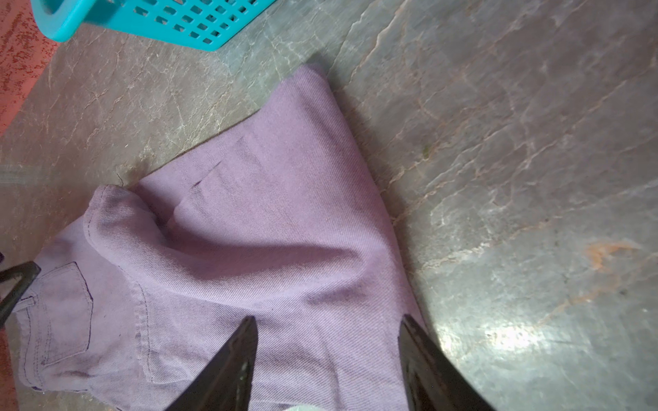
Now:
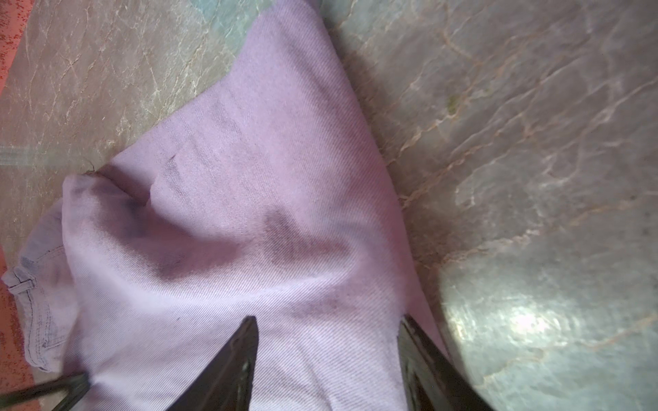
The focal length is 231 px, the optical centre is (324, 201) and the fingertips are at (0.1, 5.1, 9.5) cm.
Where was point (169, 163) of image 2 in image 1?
[194, 188]
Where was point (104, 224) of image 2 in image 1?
[140, 230]
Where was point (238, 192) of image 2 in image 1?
[257, 213]
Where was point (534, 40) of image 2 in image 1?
[479, 111]
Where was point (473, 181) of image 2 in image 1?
[442, 207]
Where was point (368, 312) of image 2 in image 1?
[374, 299]
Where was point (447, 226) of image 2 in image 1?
[425, 241]
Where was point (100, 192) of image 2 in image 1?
[134, 205]
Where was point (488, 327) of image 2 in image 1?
[458, 318]
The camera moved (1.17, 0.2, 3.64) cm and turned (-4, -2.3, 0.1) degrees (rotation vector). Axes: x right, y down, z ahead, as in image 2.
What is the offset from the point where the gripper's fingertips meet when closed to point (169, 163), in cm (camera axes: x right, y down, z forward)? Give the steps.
Same point in image 1: (194, 188)
Lens distortion: small
With the camera's turn undone = (194, 188) rotated by (4, 2.3, -0.1) degrees = (205, 172)
Disparity in x = 205 - 169 = 36 px
Pixels from centre = 205 - 324 = -119 px
Depth = (focal length · move right - pixels from centre · move ahead) / disparity = (231 · 1.17 - (-119) · 3.64) / 36 = (270.27 - (-433.16)) / 36 = 703.43 / 36 = 19.5 cm
Right of the camera = (x - centre x) · depth / focal length = (169 - 324) · 19.5 / 231 = -13.1 cm
Down from the camera = (y - centre y) · depth / focal length = (163 - 201) · 19.5 / 231 = -3.2 cm
From the fingertips = (right, down, depth) - fingertips = (-13.1, -3.2, 19.5) - (0.1, 5.1, 9.5) = (-13.2, -8.3, 10.0) cm
If I closed now, would that point be between the fingertips? no
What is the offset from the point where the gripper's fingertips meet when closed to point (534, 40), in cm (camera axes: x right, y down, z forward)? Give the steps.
Same point in image 1: (479, 111)
Lens distortion: small
With the camera's turn undone = (479, 111) rotated by (4, 2.3, -0.1) degrees = (498, 89)
Disparity in y = 89 - 40 = 49 px
Pixels from centre = 89 - 201 = -112 px
Depth = (focal length · move down - pixels from centre · move ahead) / disparity = (231 · 0.2 - (-112) · 3.64) / 49 = (46.2 - (-407.68)) / 49 = 453.88 / 49 = 9.3 cm
Right of the camera ≈ 8.5 cm
Down from the camera ≈ -6.1 cm
From the fingertips = (right, down, depth) - fingertips = (8.5, -6.1, 9.3) - (0.1, 5.1, 9.5) = (8.4, -11.2, -0.2) cm
If I closed now, would that point be between the fingertips? no
